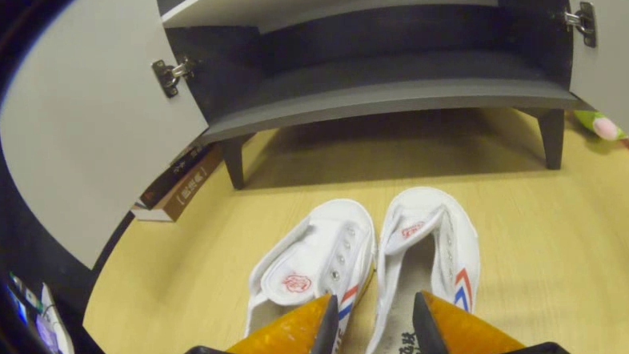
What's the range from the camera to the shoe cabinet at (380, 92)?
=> Around 25.3 centimeters
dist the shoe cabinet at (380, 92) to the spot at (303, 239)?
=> Around 18.5 centimeters
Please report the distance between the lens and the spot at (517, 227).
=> Around 19.6 centimeters
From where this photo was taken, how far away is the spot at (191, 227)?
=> Around 37.6 centimeters
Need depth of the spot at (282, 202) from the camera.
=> Around 35.1 centimeters
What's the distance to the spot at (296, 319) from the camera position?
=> Around 11.1 centimeters
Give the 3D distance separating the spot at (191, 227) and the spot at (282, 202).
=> Around 16.8 centimeters
